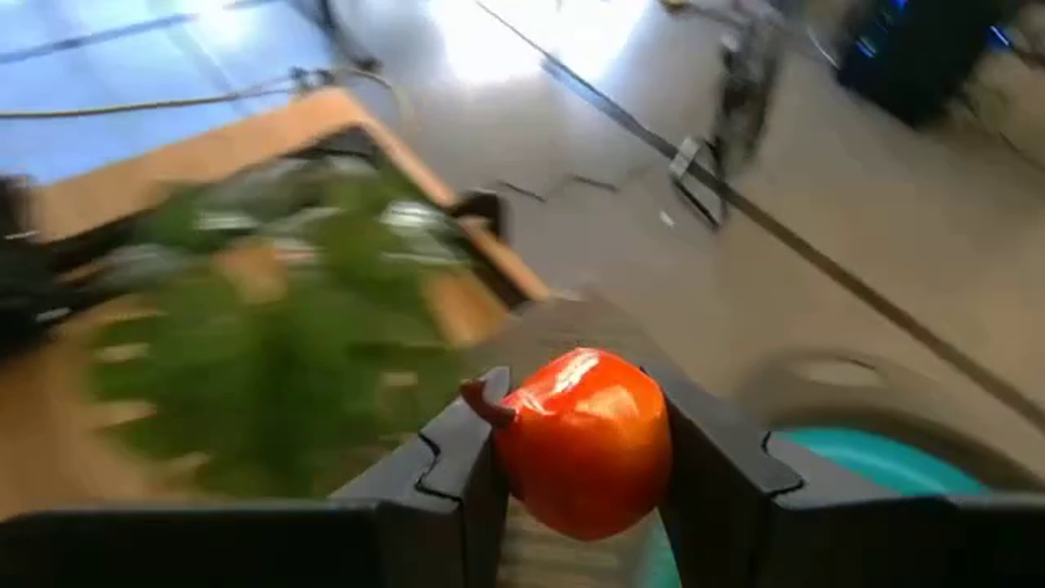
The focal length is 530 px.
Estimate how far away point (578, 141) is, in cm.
199.4
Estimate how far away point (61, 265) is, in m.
0.462
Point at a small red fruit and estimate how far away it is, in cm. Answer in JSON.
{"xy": [582, 438], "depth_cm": 7.8}
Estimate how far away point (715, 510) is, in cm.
7.0
